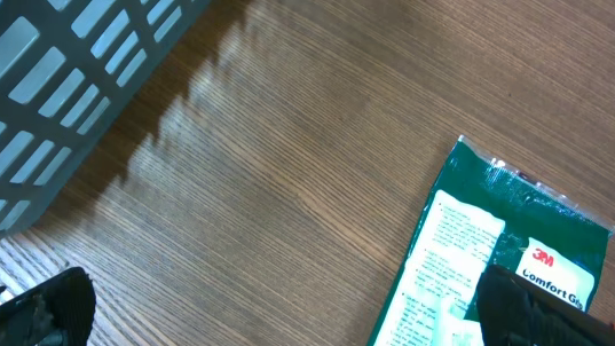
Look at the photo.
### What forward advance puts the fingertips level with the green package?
roughly 14.7cm

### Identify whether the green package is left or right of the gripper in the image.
right

